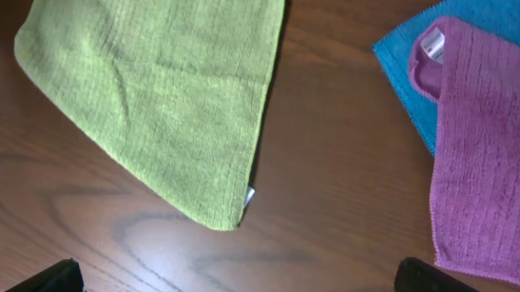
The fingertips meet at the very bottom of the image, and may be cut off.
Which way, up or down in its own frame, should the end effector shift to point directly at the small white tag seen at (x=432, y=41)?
up
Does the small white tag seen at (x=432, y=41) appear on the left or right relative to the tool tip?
right
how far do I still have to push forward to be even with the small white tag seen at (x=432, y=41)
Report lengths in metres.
0.235m
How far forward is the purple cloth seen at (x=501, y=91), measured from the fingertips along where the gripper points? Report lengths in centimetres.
17.8cm
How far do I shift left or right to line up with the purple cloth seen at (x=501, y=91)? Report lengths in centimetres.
19.6cm right
